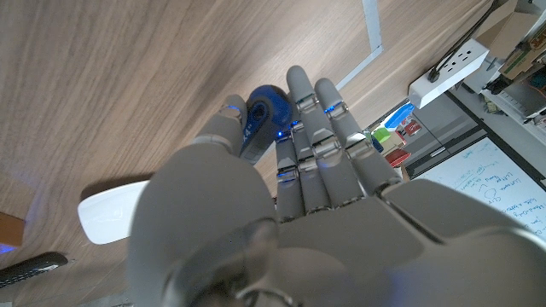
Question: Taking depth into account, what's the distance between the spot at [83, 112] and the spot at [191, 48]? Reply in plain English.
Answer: About 5.3 in, straight-line.

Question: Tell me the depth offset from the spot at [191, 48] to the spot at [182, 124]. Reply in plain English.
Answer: Estimated 2.9 in.

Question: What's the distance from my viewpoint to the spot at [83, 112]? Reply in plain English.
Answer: About 8.0 in.

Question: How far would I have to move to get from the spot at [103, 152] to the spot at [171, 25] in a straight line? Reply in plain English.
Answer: About 7.3 in, straight-line.

